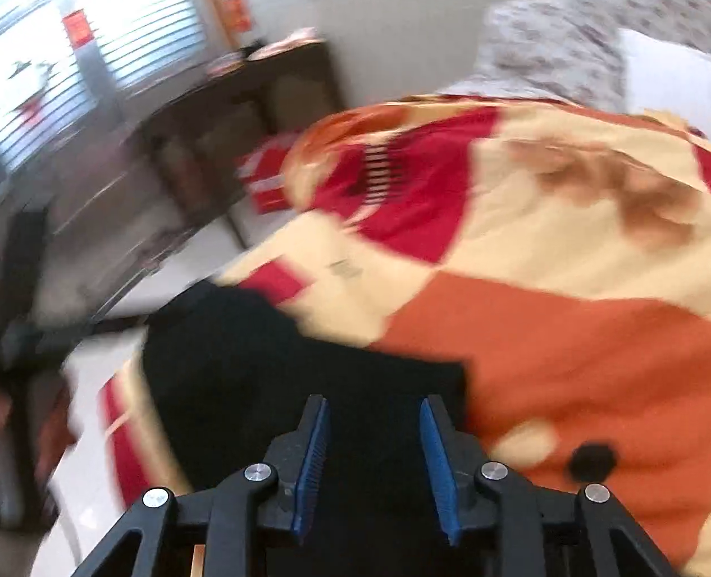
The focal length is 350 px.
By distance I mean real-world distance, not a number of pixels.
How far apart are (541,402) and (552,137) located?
301 millimetres

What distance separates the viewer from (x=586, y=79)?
559mm

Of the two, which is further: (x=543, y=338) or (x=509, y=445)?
(x=543, y=338)

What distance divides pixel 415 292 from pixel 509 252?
0.273ft

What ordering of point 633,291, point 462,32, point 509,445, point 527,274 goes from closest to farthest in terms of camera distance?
point 509,445
point 633,291
point 527,274
point 462,32

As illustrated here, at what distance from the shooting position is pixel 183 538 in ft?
0.190

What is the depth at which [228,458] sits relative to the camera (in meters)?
0.193

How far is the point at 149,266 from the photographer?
6.135 ft

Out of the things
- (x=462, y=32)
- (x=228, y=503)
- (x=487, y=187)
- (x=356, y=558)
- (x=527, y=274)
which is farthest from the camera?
(x=462, y=32)

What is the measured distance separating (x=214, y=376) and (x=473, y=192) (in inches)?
10.52

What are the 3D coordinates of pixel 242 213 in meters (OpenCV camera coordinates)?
(-0.665, -0.448, 1.938)

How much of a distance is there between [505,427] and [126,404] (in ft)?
1.070

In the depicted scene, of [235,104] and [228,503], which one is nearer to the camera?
[228,503]

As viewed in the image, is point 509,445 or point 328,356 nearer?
point 509,445

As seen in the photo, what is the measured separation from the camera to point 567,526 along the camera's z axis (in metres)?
0.054

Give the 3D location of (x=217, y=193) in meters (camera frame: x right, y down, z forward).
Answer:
(-0.589, -0.415, 1.366)

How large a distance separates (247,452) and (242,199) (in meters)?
2.174

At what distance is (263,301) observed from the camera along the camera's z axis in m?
0.265

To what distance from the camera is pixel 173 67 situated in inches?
65.20

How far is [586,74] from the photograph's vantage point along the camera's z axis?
555 mm

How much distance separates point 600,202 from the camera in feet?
0.696

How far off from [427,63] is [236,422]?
1.448 m

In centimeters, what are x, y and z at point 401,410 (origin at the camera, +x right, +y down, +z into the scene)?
(2.3, 6.0, 16.4)
